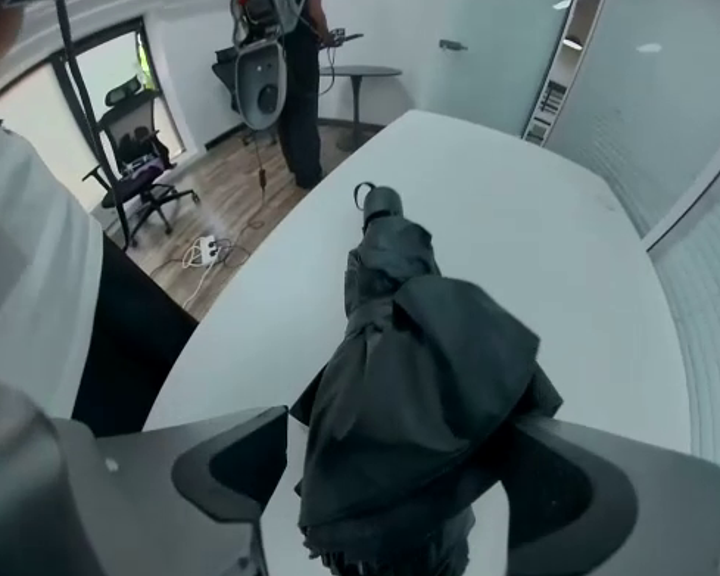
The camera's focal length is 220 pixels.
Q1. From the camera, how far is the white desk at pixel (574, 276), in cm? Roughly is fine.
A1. 21 centimetres.

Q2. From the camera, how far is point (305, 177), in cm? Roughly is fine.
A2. 155 centimetres.

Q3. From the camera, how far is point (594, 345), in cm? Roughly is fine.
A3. 16 centimetres.

